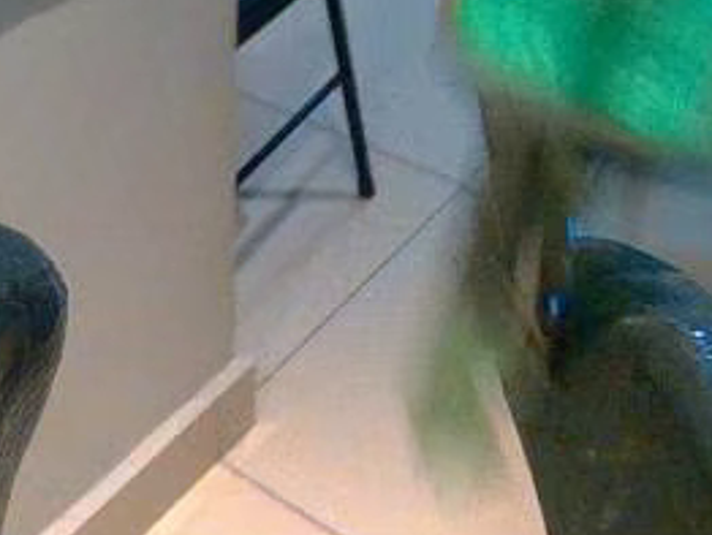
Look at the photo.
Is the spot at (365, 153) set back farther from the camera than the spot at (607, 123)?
yep
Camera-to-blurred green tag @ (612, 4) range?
79 millimetres
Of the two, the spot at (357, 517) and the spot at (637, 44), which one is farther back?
the spot at (357, 517)
